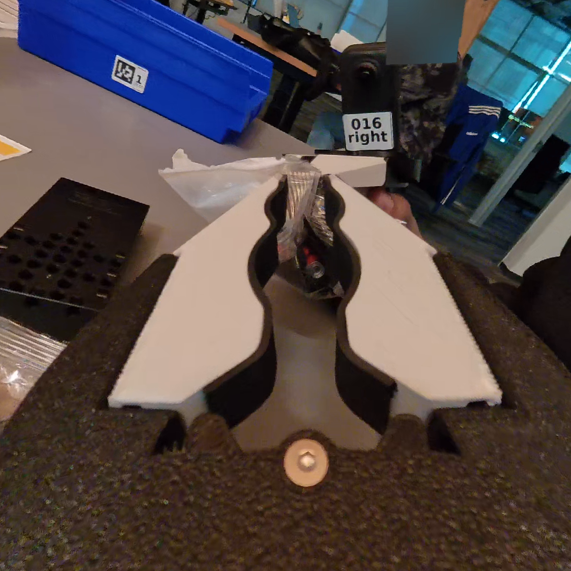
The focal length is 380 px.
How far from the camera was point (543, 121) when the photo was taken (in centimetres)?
328.3

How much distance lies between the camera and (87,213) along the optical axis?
233 mm

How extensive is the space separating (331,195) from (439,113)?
200.8 cm

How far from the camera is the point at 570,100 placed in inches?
120.34

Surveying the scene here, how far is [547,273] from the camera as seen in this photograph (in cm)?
31.2

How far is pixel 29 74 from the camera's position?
39.3 cm

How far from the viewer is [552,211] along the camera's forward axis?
2.74 meters

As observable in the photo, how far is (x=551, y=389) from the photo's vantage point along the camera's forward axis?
0.07 metres

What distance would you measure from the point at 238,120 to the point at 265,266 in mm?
417

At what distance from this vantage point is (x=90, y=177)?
0.997 feet

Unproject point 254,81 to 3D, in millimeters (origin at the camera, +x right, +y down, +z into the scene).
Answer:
(-54, -356, 603)

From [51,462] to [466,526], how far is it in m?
0.06

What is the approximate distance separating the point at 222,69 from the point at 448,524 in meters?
0.48

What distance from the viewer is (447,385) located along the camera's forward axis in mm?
68

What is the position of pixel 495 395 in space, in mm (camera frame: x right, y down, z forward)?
(36, 17, 67)

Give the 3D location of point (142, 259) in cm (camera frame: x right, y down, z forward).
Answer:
(-9.5, -2.2, 26.2)
